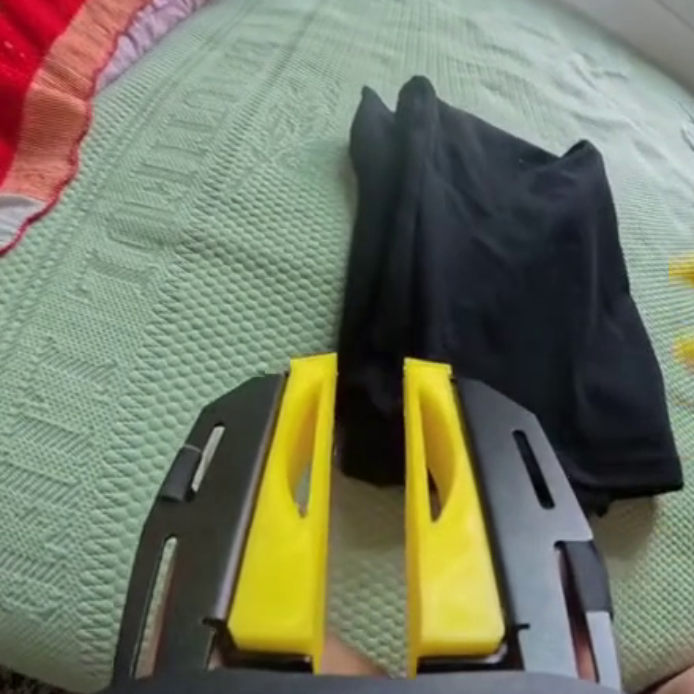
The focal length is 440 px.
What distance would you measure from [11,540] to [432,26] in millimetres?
786

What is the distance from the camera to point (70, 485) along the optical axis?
0.190 meters

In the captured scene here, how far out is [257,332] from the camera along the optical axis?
0.264 m

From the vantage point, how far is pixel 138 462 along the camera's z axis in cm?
20.8

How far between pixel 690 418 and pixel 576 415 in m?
0.165

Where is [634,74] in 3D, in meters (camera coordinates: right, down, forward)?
(0.779, -0.777, 0.949)

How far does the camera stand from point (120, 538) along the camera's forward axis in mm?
188

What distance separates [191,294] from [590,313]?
30.1 cm

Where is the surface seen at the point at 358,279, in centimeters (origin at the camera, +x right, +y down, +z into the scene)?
(0.8, -4.3, 28.6)

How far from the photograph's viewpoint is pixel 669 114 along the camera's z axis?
2.833 ft

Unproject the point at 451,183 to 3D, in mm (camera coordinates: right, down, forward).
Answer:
(86, -138, 354)

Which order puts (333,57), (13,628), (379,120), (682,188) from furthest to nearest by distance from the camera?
(682,188) > (333,57) > (379,120) > (13,628)

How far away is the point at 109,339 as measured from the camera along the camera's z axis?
0.765ft

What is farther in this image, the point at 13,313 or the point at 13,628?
the point at 13,313

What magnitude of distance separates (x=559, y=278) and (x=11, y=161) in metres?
0.432

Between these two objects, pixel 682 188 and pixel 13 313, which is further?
pixel 682 188

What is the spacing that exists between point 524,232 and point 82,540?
37.7 cm

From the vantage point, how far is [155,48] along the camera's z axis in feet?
1.258

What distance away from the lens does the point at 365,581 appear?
0.214 meters

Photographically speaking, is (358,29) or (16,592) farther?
(358,29)

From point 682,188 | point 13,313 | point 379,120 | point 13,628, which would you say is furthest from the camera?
point 682,188

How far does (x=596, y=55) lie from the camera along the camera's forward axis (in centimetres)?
89.3

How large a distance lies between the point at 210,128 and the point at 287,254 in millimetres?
146
